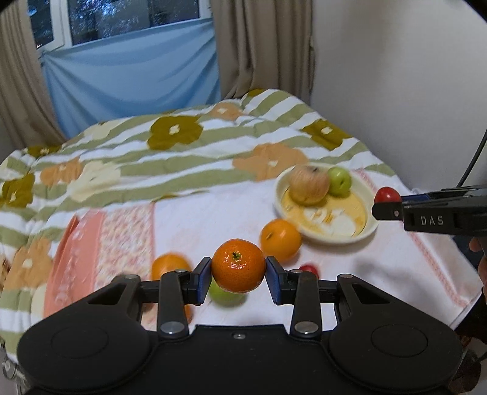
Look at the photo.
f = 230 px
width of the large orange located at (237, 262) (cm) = 3.4
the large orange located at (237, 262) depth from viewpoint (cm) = 13.2
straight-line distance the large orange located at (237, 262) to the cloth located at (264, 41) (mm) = 1345
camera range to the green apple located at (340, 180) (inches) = 15.2
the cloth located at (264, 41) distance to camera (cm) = 102.4
